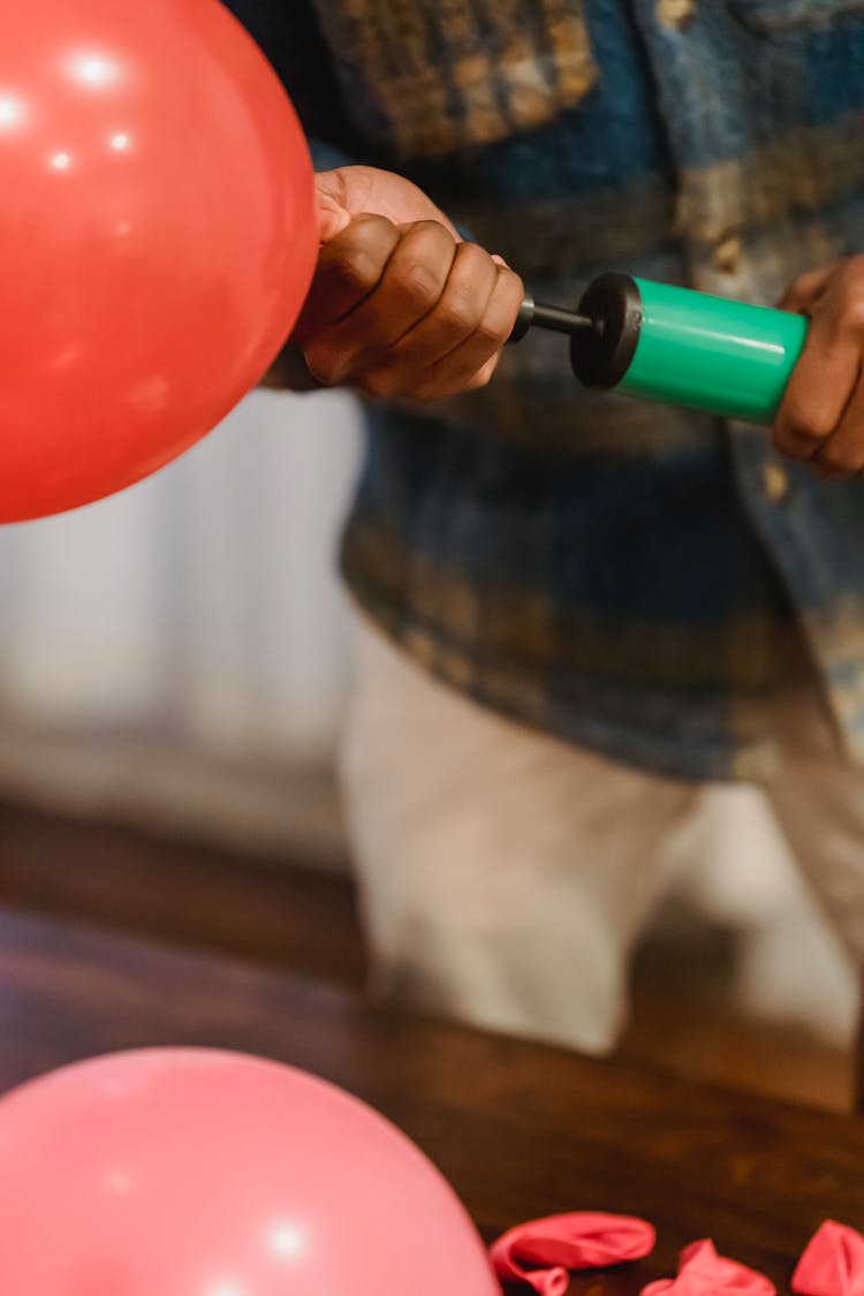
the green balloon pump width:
0.2 feet
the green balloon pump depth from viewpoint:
4.0 feet
